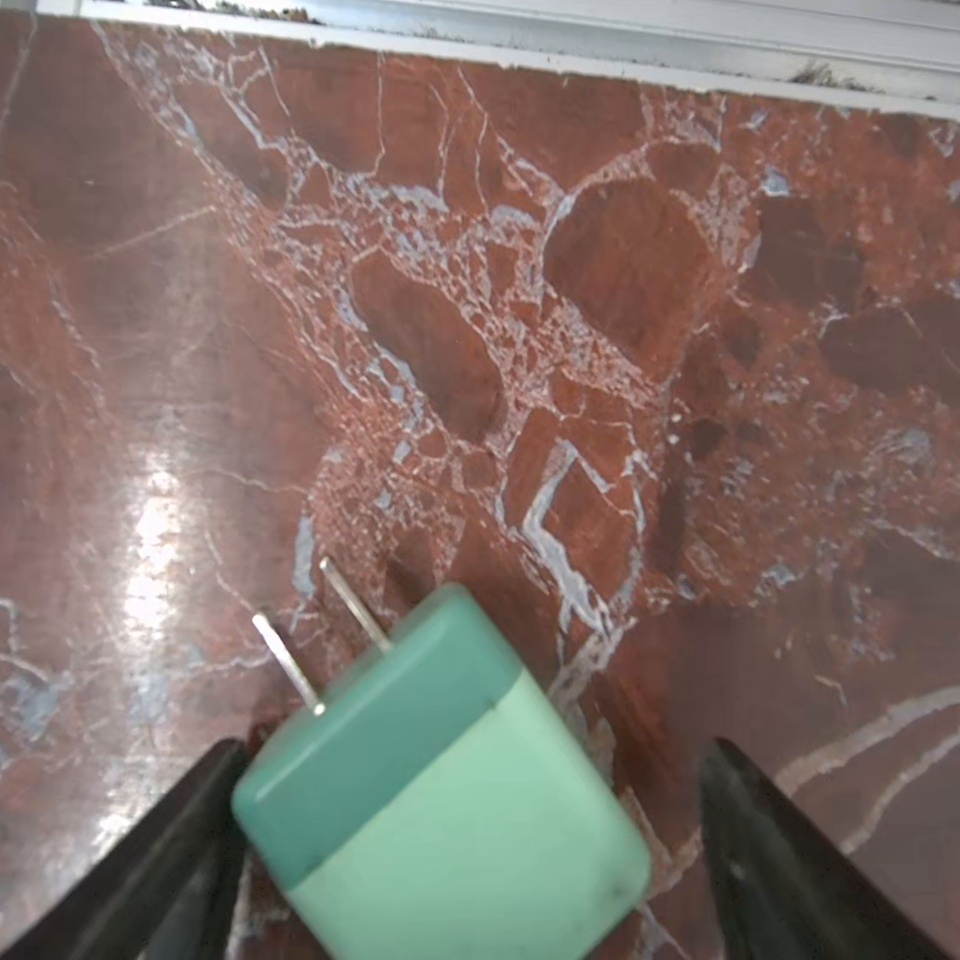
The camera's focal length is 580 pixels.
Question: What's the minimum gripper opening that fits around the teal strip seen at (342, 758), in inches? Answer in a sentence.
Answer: For the teal strip seen at (342, 758), the width is 0.6in.

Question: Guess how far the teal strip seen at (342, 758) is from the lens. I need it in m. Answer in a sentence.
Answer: The camera sees the teal strip seen at (342, 758) at a depth of 0.076m.

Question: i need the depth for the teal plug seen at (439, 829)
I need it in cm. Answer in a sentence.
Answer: Seen from the camera, the teal plug seen at (439, 829) lies at a depth of 7.6cm.

